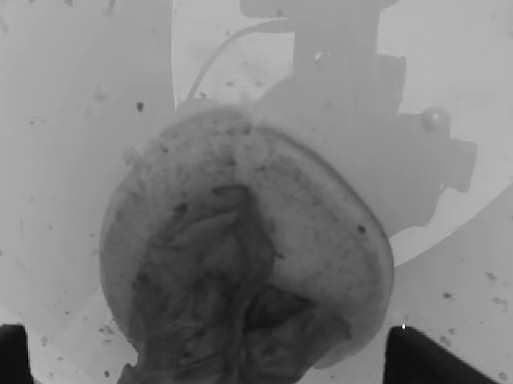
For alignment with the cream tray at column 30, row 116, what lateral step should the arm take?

5.5 centimeters left

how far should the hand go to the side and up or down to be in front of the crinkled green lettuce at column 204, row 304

0.1 centimeters left and 0.1 centimeters up

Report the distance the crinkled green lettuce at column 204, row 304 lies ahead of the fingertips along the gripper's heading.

2.6 centimeters

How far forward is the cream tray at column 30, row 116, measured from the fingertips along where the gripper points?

6.2 centimeters

